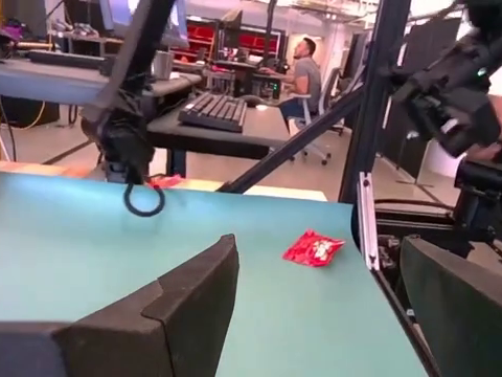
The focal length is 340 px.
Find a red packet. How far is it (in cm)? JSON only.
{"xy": [314, 249], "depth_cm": 46.9}
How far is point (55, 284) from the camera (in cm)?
34.3
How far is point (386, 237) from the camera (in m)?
0.597
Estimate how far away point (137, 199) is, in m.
0.503
